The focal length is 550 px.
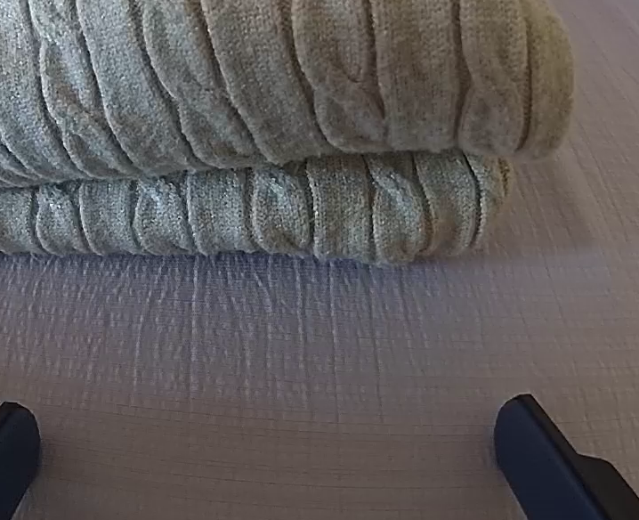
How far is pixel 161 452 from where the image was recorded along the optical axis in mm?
107

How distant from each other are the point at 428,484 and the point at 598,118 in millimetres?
141

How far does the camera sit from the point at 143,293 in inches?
5.03

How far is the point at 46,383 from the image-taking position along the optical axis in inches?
4.41

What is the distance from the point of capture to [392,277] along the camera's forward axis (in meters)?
0.135

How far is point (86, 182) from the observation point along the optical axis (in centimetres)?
11.5

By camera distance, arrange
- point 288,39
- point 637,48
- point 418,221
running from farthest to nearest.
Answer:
1. point 637,48
2. point 418,221
3. point 288,39

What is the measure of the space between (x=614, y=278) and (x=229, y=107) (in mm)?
115

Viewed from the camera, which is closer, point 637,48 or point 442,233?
point 442,233

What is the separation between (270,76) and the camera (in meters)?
0.089

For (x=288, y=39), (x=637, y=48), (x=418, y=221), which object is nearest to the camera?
(x=288, y=39)

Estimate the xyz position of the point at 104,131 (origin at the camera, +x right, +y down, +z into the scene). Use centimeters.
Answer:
(-4.1, -2.5, 9.8)

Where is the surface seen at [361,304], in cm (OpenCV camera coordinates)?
(1.0, 1.0, 13.1)

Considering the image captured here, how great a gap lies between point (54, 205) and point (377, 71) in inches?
3.08

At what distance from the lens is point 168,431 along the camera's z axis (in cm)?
11.0

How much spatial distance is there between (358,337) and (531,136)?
0.059 m

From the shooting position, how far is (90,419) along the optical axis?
0.109m

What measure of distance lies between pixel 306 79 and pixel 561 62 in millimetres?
46

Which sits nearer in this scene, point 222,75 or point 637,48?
point 222,75

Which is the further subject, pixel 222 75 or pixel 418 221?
pixel 418 221

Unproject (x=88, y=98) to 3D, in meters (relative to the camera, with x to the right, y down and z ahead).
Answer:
(-0.043, -0.030, 0.092)

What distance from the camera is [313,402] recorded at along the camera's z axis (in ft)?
0.383
